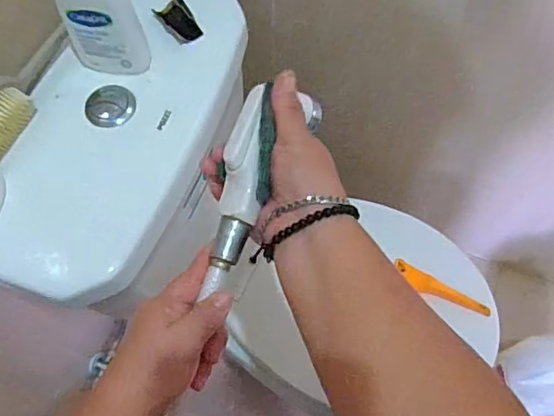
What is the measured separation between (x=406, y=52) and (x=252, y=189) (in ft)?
2.101

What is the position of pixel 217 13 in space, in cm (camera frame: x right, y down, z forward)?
(-7.1, -22.9, 66.8)

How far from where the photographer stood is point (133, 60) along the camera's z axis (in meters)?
0.613

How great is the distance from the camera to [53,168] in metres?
0.592

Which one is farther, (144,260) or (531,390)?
(531,390)

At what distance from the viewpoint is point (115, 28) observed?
57.4 cm

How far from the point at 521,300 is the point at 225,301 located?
1200mm

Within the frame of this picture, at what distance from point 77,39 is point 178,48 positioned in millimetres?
113

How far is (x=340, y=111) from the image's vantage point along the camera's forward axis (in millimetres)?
1022

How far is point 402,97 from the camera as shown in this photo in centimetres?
98.0

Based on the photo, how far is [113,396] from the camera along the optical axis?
328 mm

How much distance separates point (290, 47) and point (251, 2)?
9.7cm

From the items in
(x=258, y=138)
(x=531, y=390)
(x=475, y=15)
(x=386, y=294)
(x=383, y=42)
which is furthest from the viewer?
(x=531, y=390)

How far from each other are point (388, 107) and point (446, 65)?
129mm

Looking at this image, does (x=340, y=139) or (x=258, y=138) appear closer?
(x=258, y=138)

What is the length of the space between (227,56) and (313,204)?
35.8cm

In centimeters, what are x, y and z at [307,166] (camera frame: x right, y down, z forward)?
(2.1, -2.7, 36.8)

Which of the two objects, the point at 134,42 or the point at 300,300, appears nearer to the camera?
the point at 300,300

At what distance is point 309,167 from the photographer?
1.206 feet

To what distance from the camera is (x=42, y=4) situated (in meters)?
0.628

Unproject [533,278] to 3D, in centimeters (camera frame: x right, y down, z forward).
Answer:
(63.1, 17.7, 133.5)

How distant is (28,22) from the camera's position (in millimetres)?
618

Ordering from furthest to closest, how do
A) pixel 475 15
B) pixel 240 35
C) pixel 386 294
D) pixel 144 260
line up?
pixel 475 15 → pixel 240 35 → pixel 144 260 → pixel 386 294
